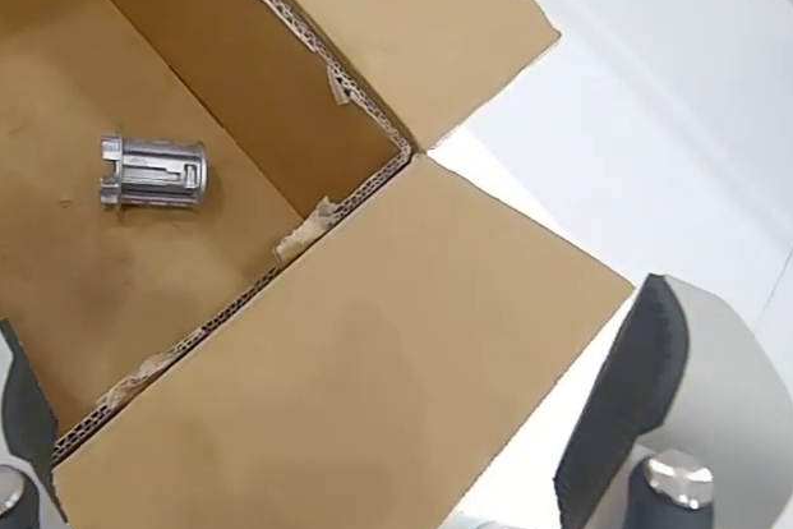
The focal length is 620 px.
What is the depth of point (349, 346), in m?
0.257
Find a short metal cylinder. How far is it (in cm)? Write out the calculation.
Location: (147, 173)
Endpoints: (105, 171), (207, 171)
Size in pixels = 207 − 105 = 102 px
True size ≈ 6.3 cm
Depth = focal length × true size ÷ size in pixels = 620 × 6.3 ÷ 102 = 38.3 cm
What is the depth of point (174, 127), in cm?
44.4
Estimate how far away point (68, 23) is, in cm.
44.0
